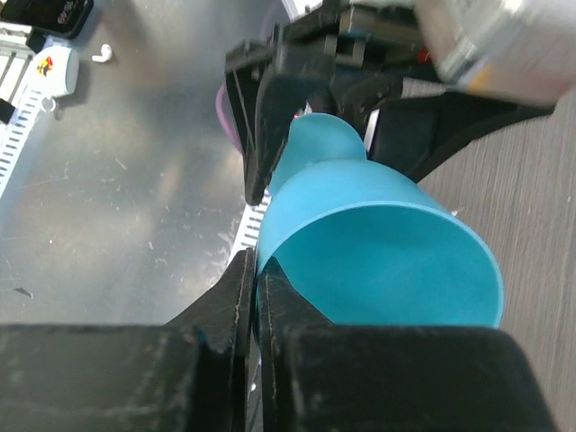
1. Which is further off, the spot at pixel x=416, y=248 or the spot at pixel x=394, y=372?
the spot at pixel x=416, y=248
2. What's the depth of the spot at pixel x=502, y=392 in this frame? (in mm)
approximately 32mm
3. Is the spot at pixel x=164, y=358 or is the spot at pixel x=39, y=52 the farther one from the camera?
the spot at pixel x=39, y=52
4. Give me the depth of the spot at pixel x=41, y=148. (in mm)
approximately 521mm
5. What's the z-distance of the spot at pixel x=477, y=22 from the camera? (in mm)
approximately 109mm
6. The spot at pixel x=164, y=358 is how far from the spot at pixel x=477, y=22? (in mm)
approximately 118mm
